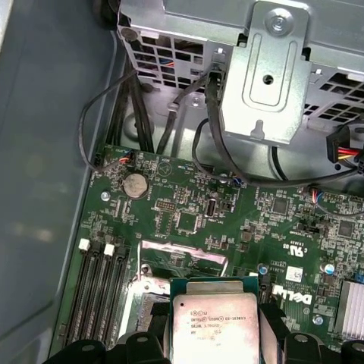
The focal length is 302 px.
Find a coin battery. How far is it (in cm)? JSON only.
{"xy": [132, 182], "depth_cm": 25.0}
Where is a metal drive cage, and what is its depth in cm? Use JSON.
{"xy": [268, 75], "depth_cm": 17.8}
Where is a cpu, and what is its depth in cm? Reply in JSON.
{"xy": [215, 322], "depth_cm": 14.6}
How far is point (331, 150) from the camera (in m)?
0.22
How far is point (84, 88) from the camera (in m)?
0.21
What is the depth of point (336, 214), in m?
0.25
